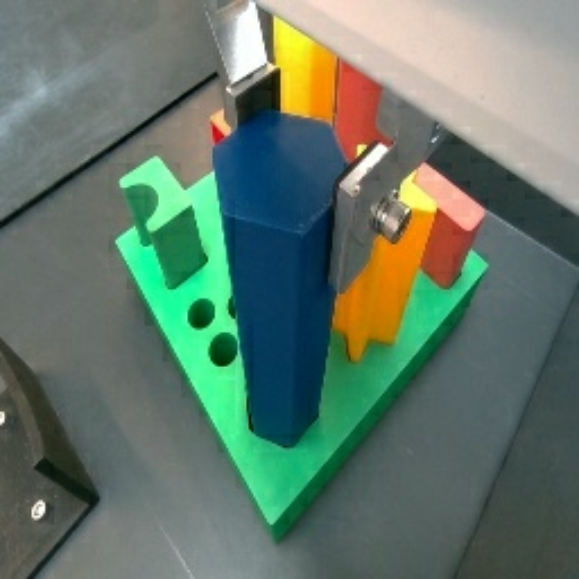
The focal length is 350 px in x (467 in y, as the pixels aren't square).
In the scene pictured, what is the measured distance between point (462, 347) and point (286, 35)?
296mm

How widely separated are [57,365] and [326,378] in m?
0.246

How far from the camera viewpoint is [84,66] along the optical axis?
446 millimetres

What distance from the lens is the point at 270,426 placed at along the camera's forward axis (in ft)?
0.713

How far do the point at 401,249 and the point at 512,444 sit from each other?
0.161 metres

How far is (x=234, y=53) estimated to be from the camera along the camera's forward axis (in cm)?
13.7

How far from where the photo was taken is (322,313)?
0.530 ft

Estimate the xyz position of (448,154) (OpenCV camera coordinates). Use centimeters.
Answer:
(18.4, -11.2, 38.9)

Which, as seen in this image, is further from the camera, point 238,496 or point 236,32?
point 238,496

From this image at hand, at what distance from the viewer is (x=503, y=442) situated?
10.73 inches

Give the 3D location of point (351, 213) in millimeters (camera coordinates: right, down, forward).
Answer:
(22, -19, 115)

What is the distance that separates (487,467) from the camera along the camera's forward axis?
0.868ft

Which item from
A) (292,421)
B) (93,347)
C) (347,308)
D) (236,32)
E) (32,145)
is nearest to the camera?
(236,32)

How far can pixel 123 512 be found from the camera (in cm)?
26.0

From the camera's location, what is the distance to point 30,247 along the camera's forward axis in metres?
0.387

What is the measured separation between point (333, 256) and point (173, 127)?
414 millimetres

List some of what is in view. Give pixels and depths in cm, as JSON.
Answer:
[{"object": "green board", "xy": [295, 487], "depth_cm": 21.6}]

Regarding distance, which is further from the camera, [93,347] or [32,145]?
[32,145]
